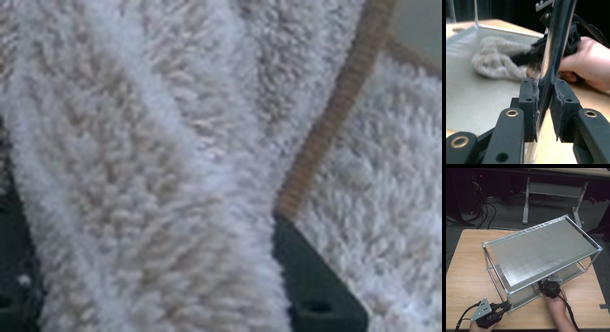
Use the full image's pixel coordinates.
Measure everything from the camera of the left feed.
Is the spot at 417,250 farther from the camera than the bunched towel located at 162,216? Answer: yes
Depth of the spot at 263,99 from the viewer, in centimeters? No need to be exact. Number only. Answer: 11
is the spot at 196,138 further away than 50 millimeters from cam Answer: yes
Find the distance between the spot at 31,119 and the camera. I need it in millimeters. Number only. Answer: 89
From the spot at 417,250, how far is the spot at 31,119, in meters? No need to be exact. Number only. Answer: 0.06
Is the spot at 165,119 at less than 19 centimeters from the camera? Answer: yes
